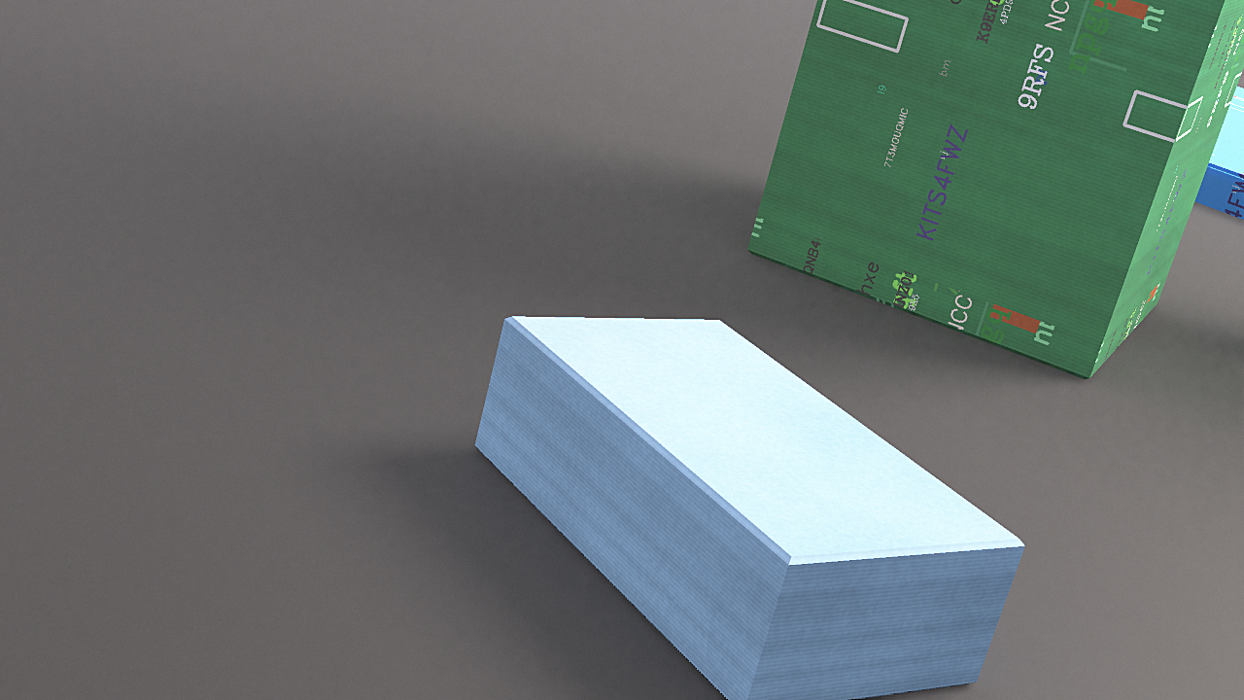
What distance is the block at x=744, y=509 from the camera at? 191 mm
Is it the case that pixel x=350, y=172 is closer to the camera than pixel x=371, y=409? no
Determine whether pixel x=333, y=513 or pixel x=1149, y=203 is closer to the camera. pixel x=333, y=513
